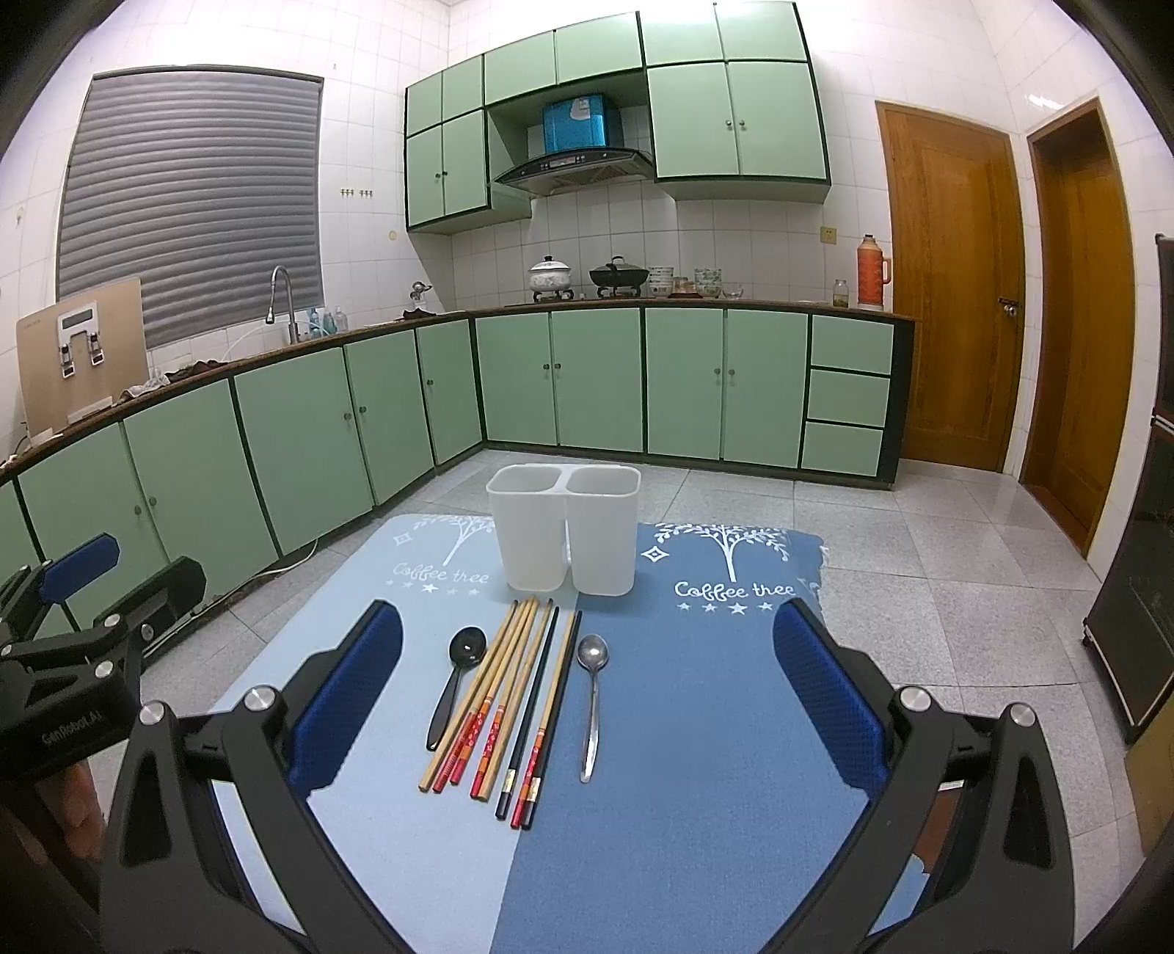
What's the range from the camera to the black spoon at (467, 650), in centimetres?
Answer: 38.1
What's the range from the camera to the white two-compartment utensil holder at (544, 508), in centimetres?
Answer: 43.4
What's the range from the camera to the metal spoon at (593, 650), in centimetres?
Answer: 38.5
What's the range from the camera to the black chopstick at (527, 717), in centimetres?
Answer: 32.0
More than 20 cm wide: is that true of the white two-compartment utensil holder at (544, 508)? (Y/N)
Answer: N
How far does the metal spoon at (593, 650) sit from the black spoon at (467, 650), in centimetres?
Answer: 11.6
